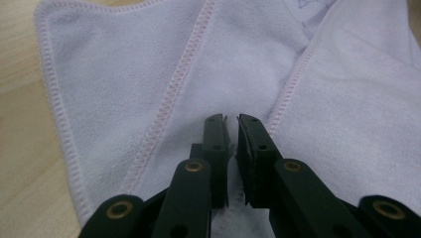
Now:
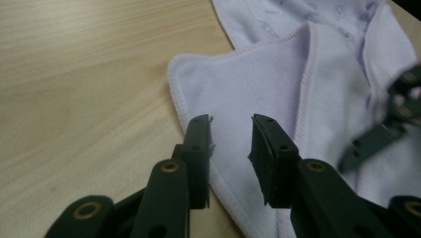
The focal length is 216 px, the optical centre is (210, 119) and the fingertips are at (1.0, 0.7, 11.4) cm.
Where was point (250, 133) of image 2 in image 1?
[237, 134]
